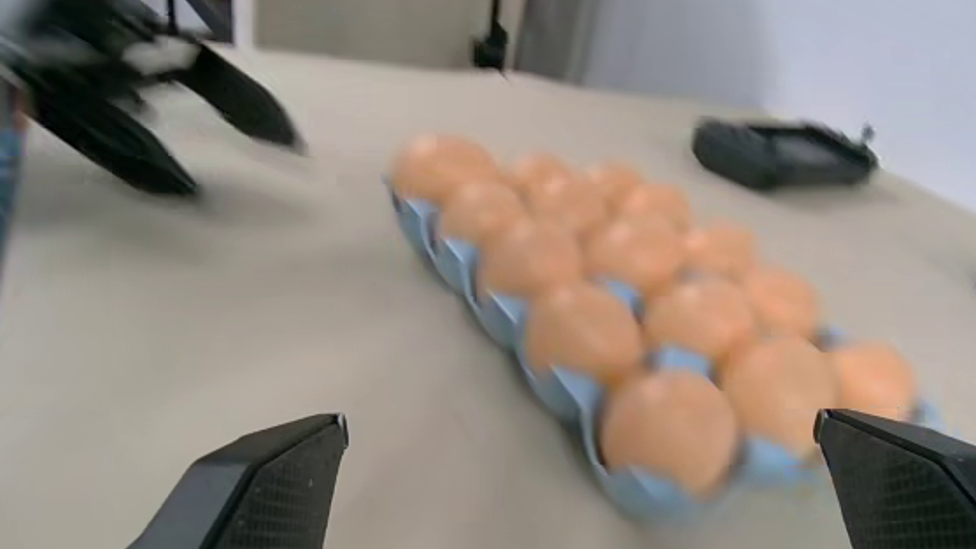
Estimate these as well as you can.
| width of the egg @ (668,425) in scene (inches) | 1.6 |
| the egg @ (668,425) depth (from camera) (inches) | 7.9 |
